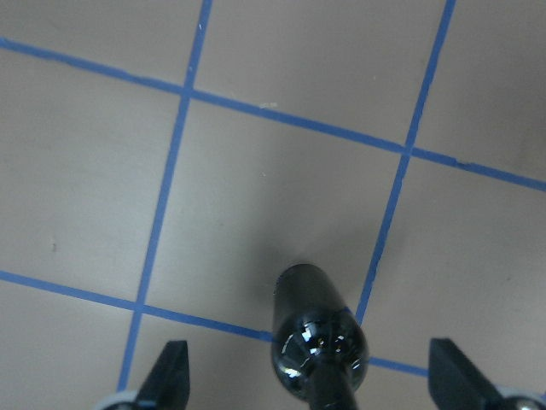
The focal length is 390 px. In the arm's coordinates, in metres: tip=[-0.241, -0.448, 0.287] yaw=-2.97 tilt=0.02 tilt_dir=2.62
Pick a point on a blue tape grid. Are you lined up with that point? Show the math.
Blue tape grid: at (186, 91)
Going straight down, the gripper lands at: (283, 227)
Gap right in the picture ~ -0.104 m
Gap up in the picture ~ 0.151 m
Picture right, in the arm's axes = (cos(yaw), sin(yaw)) = (cos(-2.97), sin(-2.97)) = (-0.985, -0.171)
Picture up, in the arm's axes = (-sin(yaw), cos(yaw)) = (0.171, -0.985)
Move = gap right * picture right + gap up * picture up = -0.104 * (-0.985, -0.171) + 0.151 * (0.171, -0.985) = (0.128, -0.131) m
Target = tip + move = (-0.241, -0.448) + (0.128, -0.131) = (-0.113, -0.579) m
Distance to move = sqrt(0.128**2 + (-0.131)**2) = 0.183 m
Lined up (within 0.02 m)? 0.183 >= 0.02, so no
